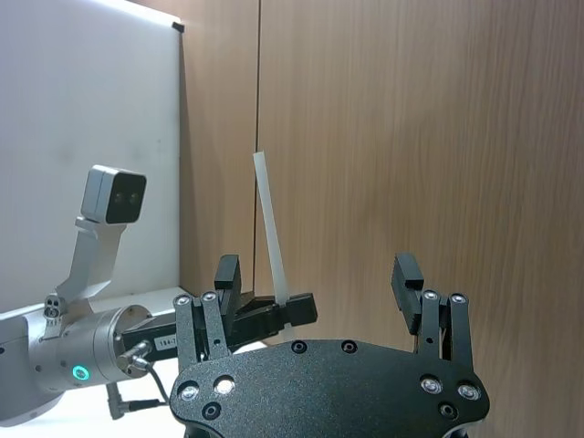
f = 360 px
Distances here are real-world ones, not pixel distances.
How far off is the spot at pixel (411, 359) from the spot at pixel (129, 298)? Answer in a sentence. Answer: My estimate is 35.0 inches.
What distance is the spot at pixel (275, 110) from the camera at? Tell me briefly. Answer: Approximately 23.2 inches.
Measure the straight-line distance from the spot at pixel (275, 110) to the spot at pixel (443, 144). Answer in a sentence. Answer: My estimate is 11.9 inches.
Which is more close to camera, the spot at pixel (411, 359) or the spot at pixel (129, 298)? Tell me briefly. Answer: Looks like the spot at pixel (411, 359).
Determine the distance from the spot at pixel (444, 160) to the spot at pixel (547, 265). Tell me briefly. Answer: Somewhere around 5.4 inches.
